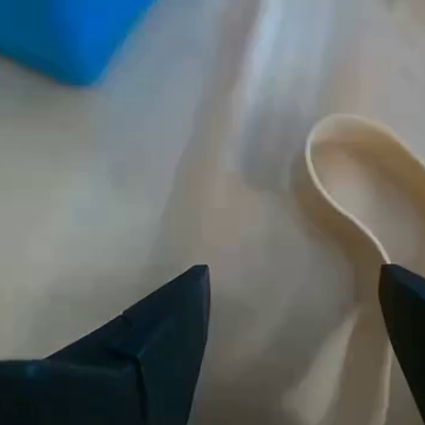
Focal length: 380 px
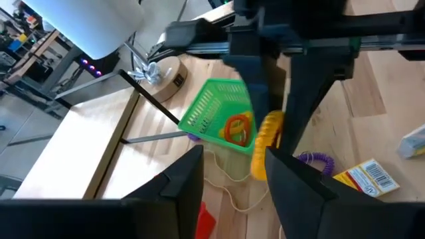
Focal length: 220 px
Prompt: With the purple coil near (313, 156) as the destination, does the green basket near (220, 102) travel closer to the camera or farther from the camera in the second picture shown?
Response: closer

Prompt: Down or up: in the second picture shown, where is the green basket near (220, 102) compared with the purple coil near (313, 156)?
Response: up

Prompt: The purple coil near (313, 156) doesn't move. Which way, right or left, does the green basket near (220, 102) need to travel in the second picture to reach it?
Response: right

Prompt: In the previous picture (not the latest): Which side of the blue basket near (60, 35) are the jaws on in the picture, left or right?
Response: right

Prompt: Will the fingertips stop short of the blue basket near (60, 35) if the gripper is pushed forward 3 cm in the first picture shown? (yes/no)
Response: No

